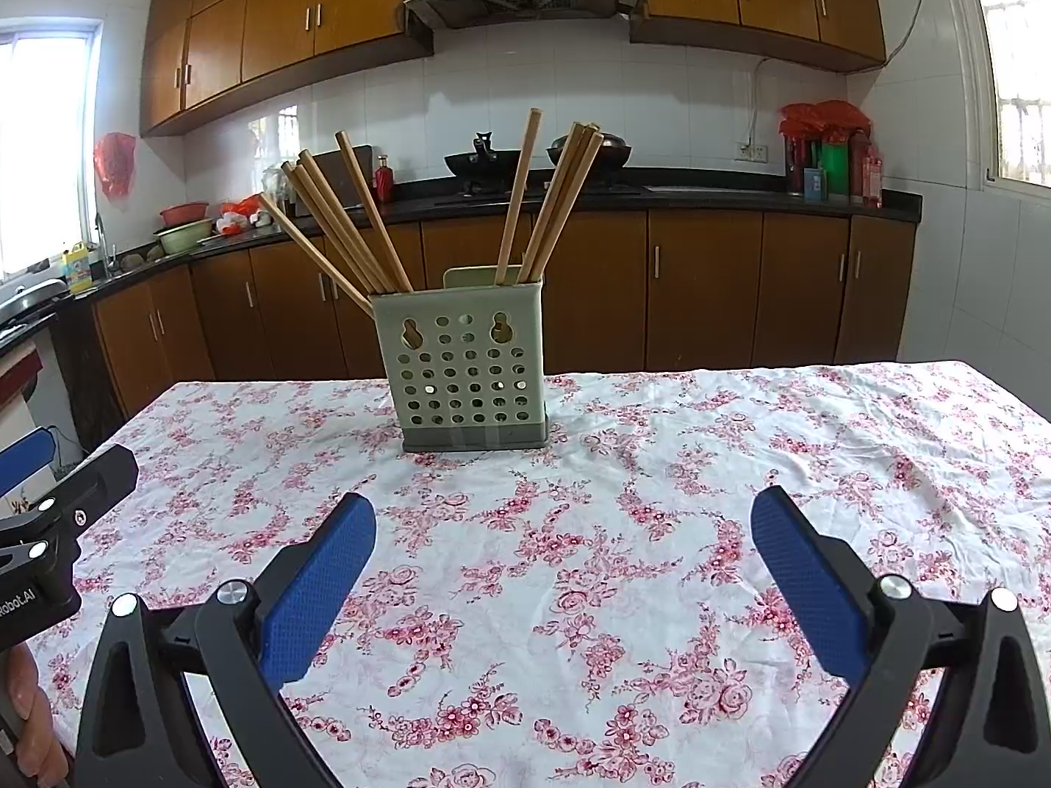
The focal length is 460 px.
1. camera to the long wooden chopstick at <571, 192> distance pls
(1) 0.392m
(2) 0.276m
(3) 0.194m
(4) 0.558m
(2)
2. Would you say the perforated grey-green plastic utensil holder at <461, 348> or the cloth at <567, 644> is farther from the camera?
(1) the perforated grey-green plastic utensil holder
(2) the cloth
(1)
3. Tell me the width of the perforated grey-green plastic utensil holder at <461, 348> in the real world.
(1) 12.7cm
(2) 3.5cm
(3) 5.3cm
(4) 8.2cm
(1)
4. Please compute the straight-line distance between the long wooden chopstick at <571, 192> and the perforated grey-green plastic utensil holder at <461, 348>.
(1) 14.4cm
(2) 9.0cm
(1)
